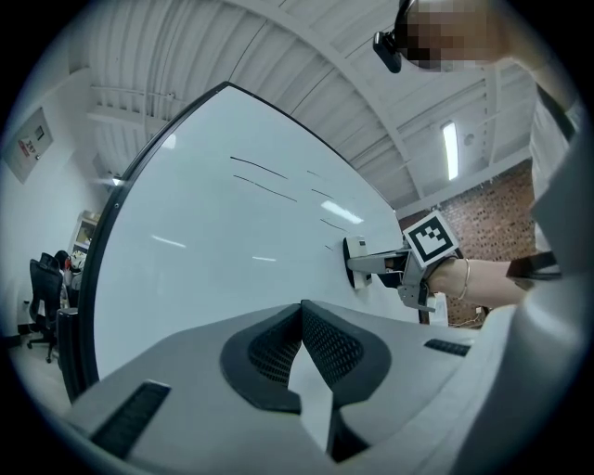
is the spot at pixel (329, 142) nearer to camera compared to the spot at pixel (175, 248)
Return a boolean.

false

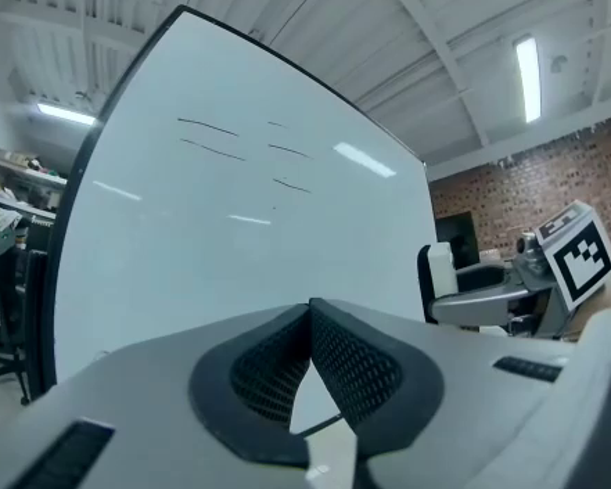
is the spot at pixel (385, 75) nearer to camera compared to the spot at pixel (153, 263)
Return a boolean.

false

